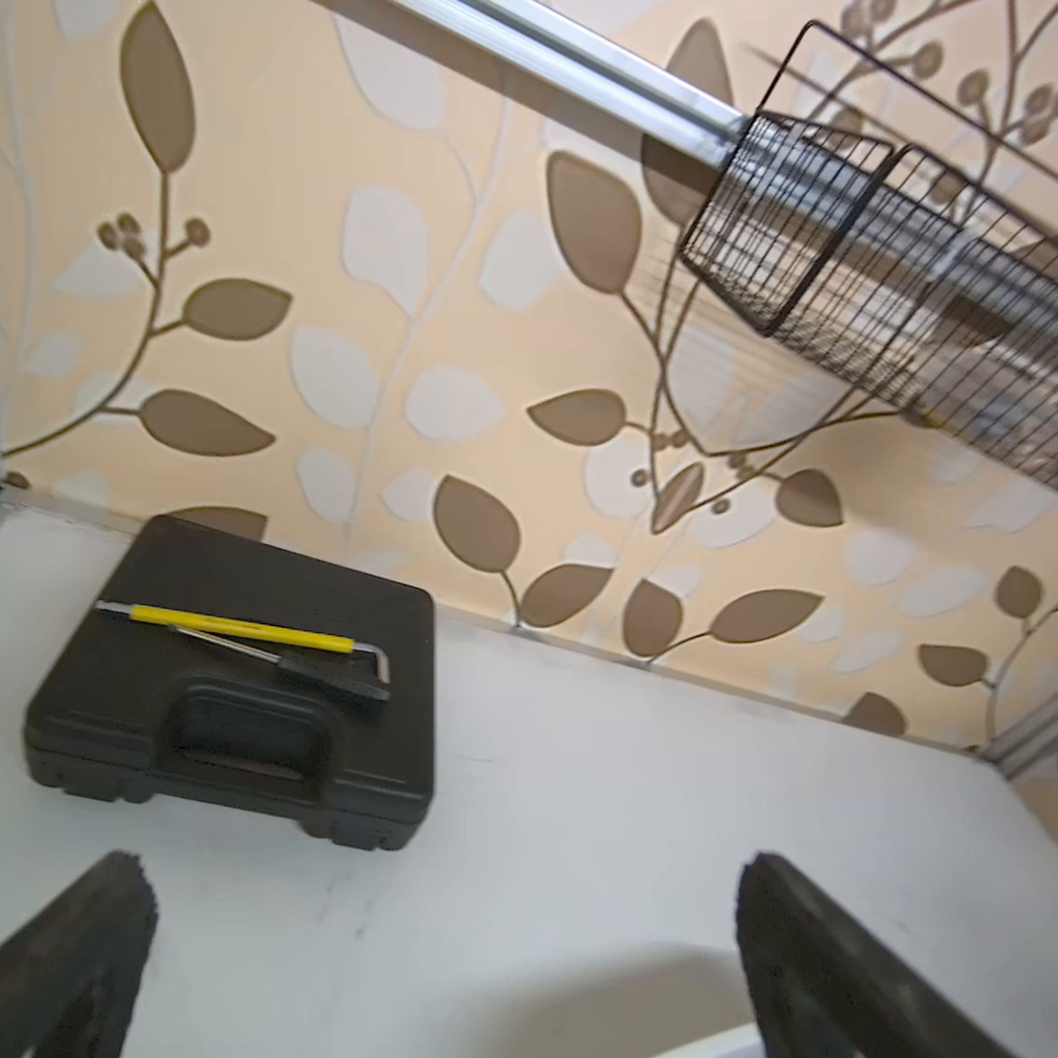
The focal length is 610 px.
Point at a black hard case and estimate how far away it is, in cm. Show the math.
Pixel: (237, 696)
Endpoints: (66, 645), (435, 714)
Size in the image = √((435 − 66)² + (714 − 645)²) = 375 px
Real size ≈ 22.5 cm
Depth = focal length × real size / size in the image = 610 × 22.5 / 375 = 36.6 cm
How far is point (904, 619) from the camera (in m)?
0.655
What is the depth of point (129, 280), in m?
0.448
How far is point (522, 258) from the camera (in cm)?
44.4
